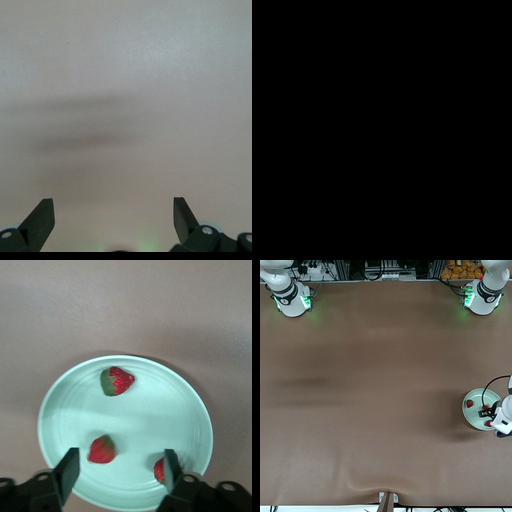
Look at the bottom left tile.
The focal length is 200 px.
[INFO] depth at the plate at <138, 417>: 24.4 cm
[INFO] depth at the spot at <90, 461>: 25.1 cm
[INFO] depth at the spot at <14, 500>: 10.3 cm
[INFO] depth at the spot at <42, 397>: 26.0 cm
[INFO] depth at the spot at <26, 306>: 23.0 cm
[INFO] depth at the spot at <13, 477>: 30.4 cm
